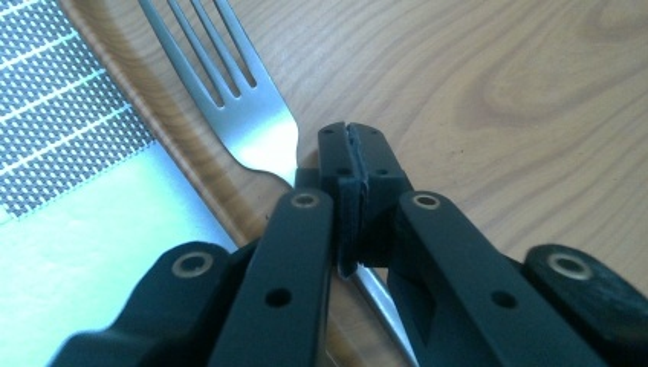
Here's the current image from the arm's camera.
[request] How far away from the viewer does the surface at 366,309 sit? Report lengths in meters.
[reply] Maybe 0.107 m.
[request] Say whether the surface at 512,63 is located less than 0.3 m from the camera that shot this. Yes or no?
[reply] yes
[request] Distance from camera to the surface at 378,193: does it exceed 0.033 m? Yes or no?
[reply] yes
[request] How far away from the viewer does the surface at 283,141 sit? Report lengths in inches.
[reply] 4.1 in, roughly.
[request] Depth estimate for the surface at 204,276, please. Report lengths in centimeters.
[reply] About 5.8 cm.
